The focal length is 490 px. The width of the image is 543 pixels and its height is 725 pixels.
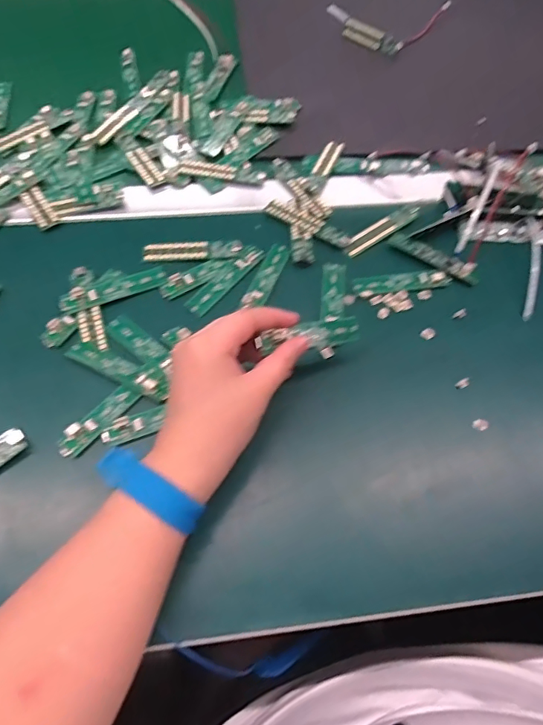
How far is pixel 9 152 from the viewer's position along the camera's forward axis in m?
0.479

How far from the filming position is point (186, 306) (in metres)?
0.402

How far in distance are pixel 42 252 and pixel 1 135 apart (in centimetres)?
17.1

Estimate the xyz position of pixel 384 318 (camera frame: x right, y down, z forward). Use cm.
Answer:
(9.4, -3.7, 41.0)

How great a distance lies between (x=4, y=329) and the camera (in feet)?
1.273

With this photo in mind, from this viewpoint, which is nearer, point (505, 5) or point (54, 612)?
point (54, 612)

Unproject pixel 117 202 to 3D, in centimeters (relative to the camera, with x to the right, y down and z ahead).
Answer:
(-14.0, -14.6, 45.1)

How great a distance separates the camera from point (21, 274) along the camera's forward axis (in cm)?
41.0

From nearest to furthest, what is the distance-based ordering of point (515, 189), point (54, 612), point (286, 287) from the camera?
point (54, 612), point (286, 287), point (515, 189)

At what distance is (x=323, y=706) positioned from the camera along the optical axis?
1.144 ft

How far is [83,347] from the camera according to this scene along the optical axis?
37.6cm

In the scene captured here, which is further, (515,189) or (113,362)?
(515,189)

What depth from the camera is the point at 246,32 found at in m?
0.949

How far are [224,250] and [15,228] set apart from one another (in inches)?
7.27

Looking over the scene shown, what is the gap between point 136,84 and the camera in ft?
1.780

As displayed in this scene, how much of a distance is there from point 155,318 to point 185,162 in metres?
0.179

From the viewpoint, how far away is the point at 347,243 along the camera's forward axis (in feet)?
1.436

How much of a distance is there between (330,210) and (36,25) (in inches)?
18.36

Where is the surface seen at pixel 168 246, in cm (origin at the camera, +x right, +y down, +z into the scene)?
(-8.9, -10.1, 42.8)

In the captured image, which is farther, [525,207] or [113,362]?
[525,207]

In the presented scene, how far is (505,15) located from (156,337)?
64.1cm

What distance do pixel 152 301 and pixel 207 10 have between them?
0.490 meters

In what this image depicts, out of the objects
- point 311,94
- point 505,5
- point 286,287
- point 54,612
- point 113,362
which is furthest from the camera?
point 311,94
